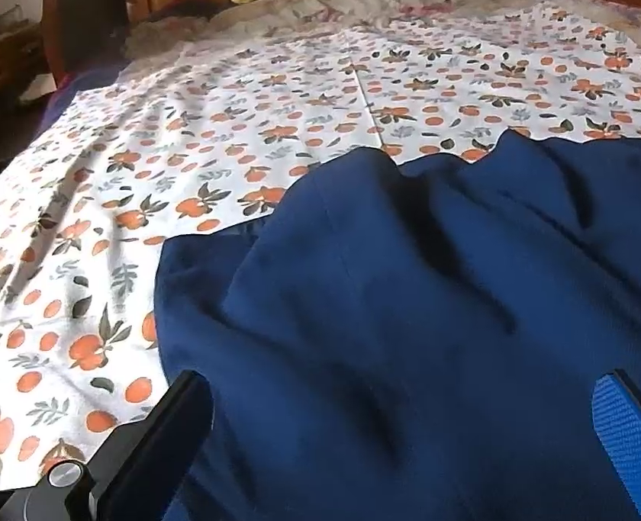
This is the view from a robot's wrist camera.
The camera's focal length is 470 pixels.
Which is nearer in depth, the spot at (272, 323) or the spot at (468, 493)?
spot at (468, 493)
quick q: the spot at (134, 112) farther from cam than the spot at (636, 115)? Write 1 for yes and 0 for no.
1
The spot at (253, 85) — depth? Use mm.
755
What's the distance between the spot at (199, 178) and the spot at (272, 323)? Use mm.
271
